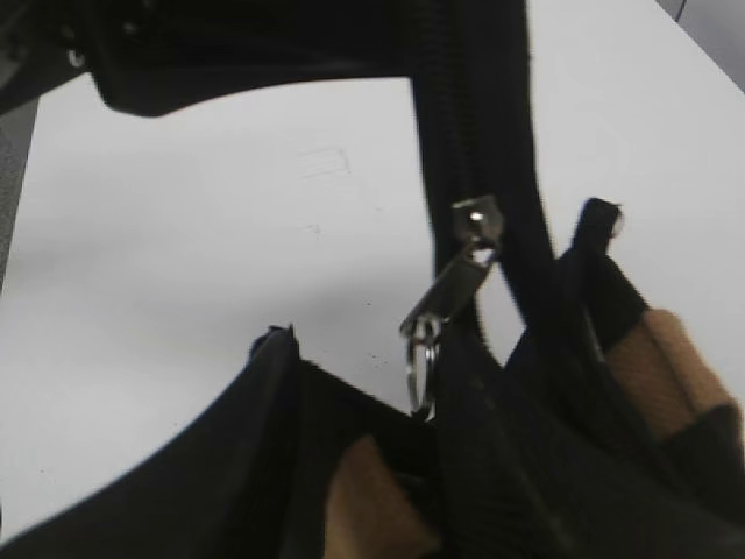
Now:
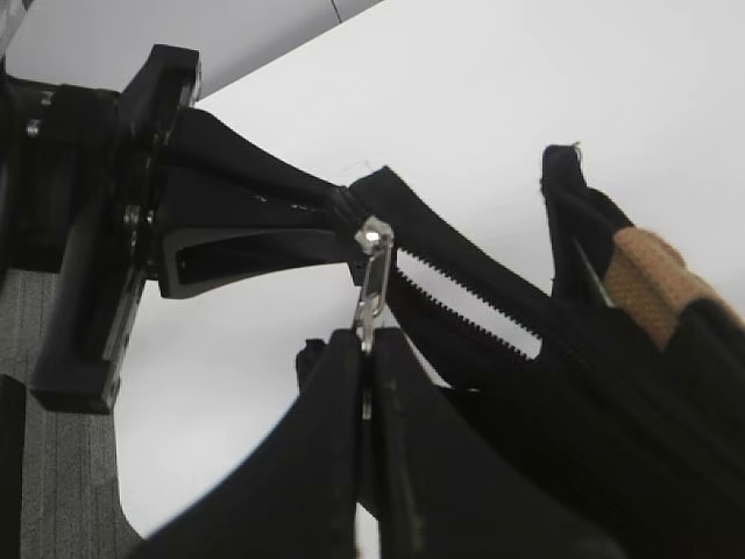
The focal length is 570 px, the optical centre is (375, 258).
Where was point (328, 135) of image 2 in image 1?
[310, 112]
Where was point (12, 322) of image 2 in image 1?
out of view
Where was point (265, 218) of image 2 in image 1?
moved
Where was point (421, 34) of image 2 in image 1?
hidden
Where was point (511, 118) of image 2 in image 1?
hidden
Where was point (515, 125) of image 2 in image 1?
hidden
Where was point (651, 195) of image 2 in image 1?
hidden
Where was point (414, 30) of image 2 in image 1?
hidden
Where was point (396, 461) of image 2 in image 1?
on the gripper
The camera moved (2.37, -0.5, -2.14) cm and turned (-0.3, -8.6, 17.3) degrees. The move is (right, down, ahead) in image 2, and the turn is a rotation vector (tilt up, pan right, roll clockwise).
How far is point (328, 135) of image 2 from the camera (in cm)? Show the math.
Same point in image 1: (310, 112)
Lens distortion: small
With the camera's turn undone = (310, 112) rotated by (0.3, 8.6, -17.3) degrees = (354, 123)
Disparity in x = 354 − 328 = 26 px
Pixels from centre = 354 − 375 = -21 px
Depth = (focal length × move right − pixels from centre × move ahead) / disparity = (570 × 2.37 − (-21) × (-2.14)) / 26 = (1350.9 − 44.94) / 26 = 1305.96 / 26 = 50.2 cm
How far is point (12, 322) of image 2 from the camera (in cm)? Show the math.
Same point in image 1: out of view, so can't triangulate
Depth ≈ 146.8 cm
